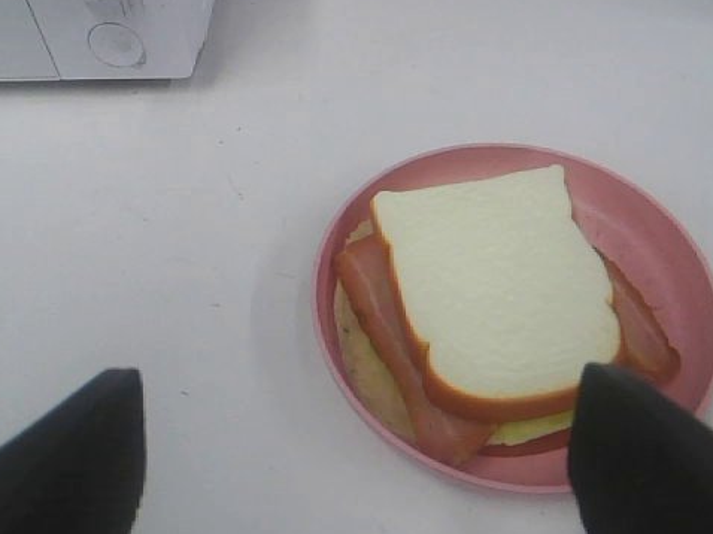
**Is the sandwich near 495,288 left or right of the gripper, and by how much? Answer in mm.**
72 mm to the right.

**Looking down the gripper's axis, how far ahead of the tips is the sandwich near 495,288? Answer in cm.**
22.5 cm.

